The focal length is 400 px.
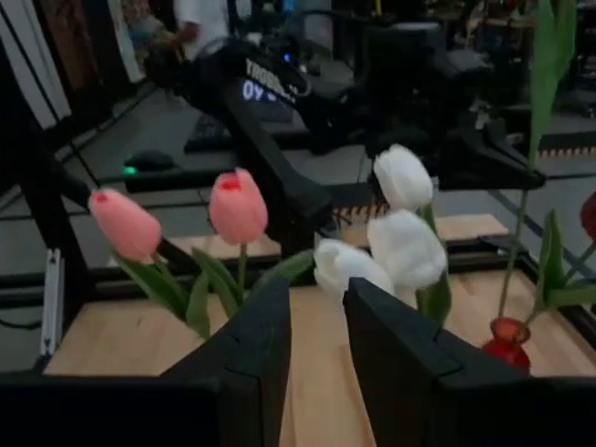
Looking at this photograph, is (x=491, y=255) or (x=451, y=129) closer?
(x=451, y=129)

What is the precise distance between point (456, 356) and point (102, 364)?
0.576 meters

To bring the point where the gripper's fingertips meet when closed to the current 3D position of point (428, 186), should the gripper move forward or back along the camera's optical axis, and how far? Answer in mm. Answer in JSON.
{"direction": "forward", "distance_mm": 167}

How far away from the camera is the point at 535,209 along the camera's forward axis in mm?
2476

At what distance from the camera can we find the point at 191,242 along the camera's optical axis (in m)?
0.784

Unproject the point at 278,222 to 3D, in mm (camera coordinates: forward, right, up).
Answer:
(607, -30, 1)

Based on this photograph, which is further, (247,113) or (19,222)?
(19,222)

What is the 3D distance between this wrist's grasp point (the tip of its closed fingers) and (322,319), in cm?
49.5

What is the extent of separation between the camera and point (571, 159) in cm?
303.8

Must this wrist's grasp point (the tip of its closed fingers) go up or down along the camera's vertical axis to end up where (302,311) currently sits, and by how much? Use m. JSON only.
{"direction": "down", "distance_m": 0.113}

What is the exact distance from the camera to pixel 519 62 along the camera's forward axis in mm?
4106

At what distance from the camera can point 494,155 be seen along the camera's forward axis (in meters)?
0.340

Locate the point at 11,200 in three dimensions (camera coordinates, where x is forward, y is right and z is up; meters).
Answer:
(3.088, -2.278, 0.182)

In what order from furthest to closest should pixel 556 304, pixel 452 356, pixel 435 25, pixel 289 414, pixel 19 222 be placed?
pixel 19 222 > pixel 289 414 > pixel 435 25 > pixel 556 304 > pixel 452 356

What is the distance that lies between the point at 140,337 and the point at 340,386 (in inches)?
11.56

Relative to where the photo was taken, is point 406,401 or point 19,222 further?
point 19,222

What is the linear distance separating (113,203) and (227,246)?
553 millimetres

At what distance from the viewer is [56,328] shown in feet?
1.859

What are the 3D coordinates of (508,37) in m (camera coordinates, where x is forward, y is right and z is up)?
(4.355, 2.245, 1.983)

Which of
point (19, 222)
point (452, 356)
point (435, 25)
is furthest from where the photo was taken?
point (19, 222)

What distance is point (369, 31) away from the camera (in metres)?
0.399

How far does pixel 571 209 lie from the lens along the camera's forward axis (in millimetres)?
2446

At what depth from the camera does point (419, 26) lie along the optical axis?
380 mm

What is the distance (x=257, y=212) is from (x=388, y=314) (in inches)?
6.63

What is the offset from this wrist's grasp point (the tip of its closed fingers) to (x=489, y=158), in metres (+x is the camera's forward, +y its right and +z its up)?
(0.231, 0.153, 0.073)

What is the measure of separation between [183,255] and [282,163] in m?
0.210

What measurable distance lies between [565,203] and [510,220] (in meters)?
0.422
